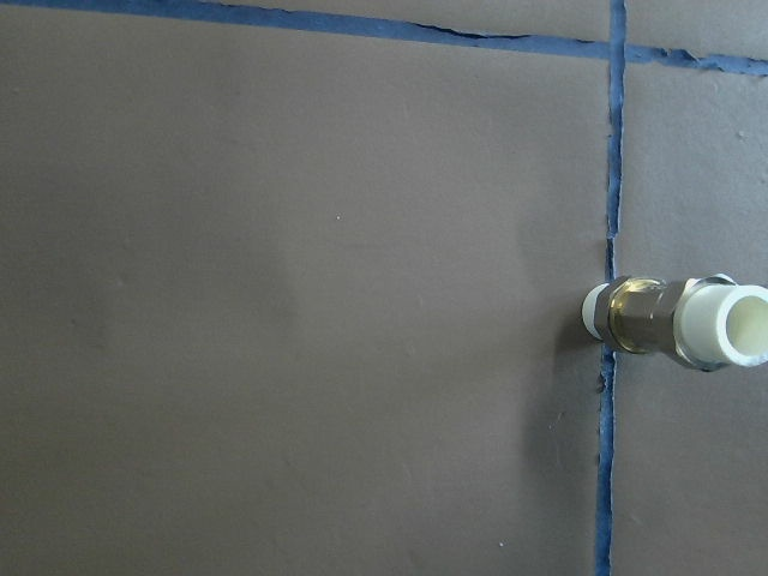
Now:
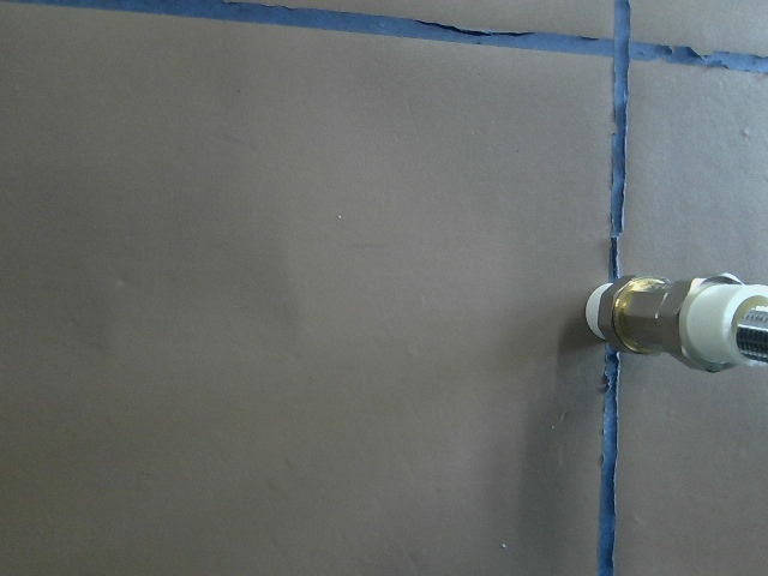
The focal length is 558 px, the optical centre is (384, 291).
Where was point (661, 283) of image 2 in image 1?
[657, 284]
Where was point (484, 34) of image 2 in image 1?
[481, 36]
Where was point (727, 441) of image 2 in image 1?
[723, 440]
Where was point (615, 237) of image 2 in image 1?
[611, 238]
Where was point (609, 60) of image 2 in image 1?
[604, 63]
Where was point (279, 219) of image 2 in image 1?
[277, 220]
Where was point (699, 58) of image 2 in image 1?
[694, 60]
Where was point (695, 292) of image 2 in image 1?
[689, 292]
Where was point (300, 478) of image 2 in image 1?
[299, 477]
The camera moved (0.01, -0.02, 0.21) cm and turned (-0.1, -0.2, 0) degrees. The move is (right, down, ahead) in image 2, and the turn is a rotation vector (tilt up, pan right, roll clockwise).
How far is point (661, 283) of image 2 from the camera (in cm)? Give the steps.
Match in image 1: (657, 284)
Lens distortion: small
With the camera's turn undone = (657, 284) rotated by (0.1, 0.2, 0) degrees = (659, 283)
Parallax in x = 659 - 661 = -2 px, too small to triangulate
Estimated depth ≈ 27.0 cm
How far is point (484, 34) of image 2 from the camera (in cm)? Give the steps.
Match in image 1: (481, 36)
Lens distortion: small
With the camera's turn undone = (481, 36) rotated by (0.1, 0.2, 0) degrees = (483, 35)
Parallax in x = 483 - 484 = -1 px, too small to triangulate
Estimated depth ≈ 30.1 cm
